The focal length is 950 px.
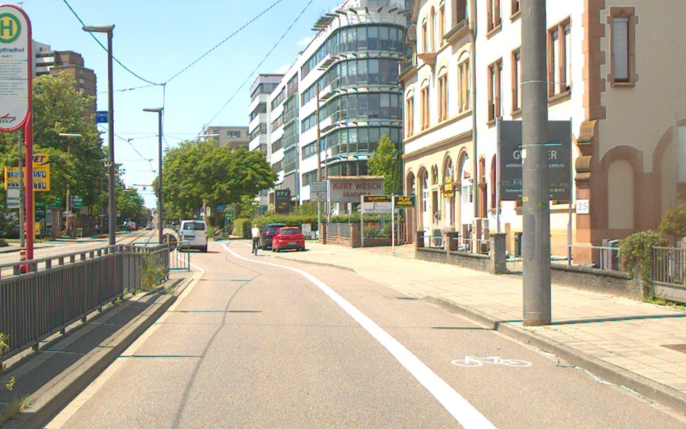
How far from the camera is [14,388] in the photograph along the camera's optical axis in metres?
7.26

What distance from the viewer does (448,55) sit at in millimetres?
44074

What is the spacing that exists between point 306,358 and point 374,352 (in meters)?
0.94

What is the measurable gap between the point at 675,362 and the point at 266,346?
4746 millimetres

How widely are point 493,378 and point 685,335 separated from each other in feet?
11.7

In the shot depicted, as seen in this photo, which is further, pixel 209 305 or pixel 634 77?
pixel 634 77

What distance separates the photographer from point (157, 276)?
22.4 meters

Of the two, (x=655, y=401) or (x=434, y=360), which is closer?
(x=655, y=401)

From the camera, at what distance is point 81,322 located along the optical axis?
12.7 meters

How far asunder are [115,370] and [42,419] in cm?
280

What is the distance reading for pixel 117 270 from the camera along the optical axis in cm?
1568

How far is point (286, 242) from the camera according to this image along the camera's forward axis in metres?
56.4

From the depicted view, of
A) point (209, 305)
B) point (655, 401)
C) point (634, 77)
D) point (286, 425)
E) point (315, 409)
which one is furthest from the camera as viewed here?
point (634, 77)

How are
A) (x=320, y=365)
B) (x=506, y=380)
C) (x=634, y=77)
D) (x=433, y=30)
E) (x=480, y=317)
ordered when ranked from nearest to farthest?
(x=506, y=380) → (x=320, y=365) → (x=480, y=317) → (x=634, y=77) → (x=433, y=30)

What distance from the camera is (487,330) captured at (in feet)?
45.4

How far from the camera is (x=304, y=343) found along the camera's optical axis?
39.9 ft

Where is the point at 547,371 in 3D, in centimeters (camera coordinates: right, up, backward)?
(215, -158, -1006)

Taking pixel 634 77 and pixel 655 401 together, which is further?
pixel 634 77

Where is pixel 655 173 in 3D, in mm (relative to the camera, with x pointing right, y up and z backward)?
(8814, 1093, -27272)

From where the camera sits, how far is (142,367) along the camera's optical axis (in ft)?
32.3

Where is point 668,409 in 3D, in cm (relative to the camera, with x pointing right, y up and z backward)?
(274, -157, -813)

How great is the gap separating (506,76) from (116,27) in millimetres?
21509

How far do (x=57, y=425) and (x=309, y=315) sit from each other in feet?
29.7
